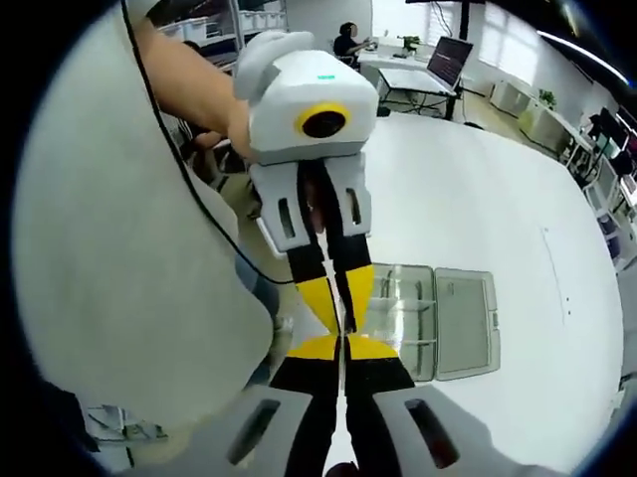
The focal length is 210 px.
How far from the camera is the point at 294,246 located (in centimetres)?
13.0

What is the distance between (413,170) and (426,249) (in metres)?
0.218

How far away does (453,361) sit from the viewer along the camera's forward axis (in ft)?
0.731

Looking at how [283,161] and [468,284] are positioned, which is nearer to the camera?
[283,161]

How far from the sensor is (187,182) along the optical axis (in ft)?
0.549

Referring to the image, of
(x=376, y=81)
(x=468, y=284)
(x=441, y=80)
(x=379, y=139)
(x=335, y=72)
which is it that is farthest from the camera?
(x=376, y=81)

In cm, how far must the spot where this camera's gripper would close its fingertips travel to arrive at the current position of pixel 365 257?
4.7

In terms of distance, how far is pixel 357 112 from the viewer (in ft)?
0.303

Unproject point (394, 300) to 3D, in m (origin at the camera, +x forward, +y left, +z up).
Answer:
(0.301, -0.092, -0.091)

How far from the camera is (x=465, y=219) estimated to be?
1.229 feet

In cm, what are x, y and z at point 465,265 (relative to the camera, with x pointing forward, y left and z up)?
(32.1, -23.4, -4.4)

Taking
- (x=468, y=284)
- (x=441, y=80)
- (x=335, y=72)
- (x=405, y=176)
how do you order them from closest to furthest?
(x=335, y=72) → (x=468, y=284) → (x=405, y=176) → (x=441, y=80)

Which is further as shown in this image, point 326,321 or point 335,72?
point 326,321

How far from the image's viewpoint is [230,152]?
1.015 metres

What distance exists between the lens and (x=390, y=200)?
409 mm

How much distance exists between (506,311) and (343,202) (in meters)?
0.358

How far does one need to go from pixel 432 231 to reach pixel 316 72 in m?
0.353

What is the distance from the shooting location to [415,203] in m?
0.403

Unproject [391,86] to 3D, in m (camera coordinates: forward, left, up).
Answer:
(0.577, -0.203, 0.547)

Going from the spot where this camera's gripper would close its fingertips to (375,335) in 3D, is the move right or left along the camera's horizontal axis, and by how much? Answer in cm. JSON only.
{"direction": "right", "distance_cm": 4.8}

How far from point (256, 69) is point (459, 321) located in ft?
1.169

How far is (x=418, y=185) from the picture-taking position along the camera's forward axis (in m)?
0.429

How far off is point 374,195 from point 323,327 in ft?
0.898

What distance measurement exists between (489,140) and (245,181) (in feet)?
5.575

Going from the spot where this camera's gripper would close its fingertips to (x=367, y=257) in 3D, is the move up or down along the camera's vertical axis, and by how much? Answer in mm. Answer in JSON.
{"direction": "up", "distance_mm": 44}

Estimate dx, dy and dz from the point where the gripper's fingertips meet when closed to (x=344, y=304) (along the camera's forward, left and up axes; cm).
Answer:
(2.3, 0.3, 0.8)

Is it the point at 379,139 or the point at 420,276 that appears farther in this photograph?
the point at 379,139
